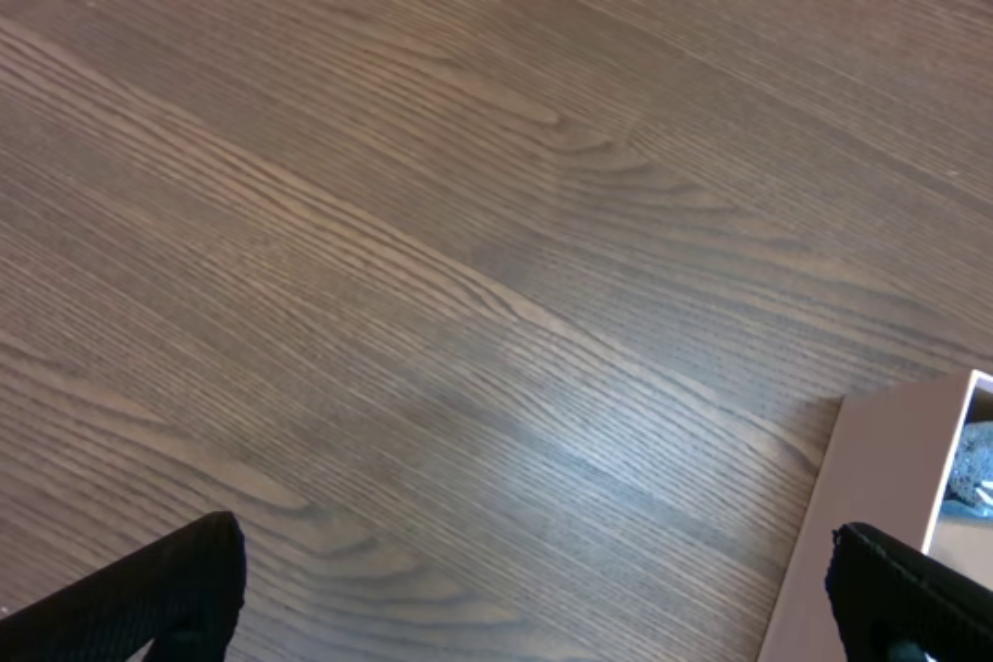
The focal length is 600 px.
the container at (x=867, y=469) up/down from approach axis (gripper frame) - down 12.9 cm
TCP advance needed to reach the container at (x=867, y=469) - 17.7 cm
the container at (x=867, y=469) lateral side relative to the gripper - right
